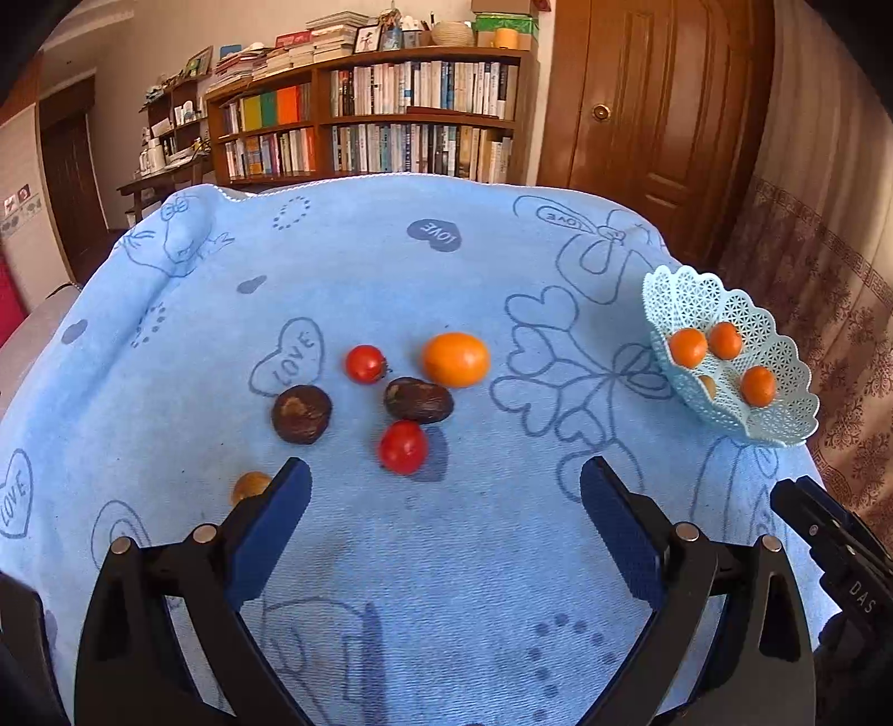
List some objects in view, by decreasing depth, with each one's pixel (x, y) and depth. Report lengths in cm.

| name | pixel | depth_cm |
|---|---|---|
| book | [251, 105] | 113.8 |
| book | [287, 109] | 112.3 |
| wooden bookshelf | [321, 122] | 107.0 |
| book | [465, 140] | 101.0 |
| orange fruit | [725, 342] | 25.0 |
| orange fruit | [688, 347] | 23.6 |
| red cherry tomato | [365, 364] | 22.0 |
| orange fruit | [452, 359] | 21.6 |
| dark brown date | [419, 401] | 19.0 |
| dark brown date | [301, 414] | 18.6 |
| red cherry tomato | [403, 447] | 17.5 |

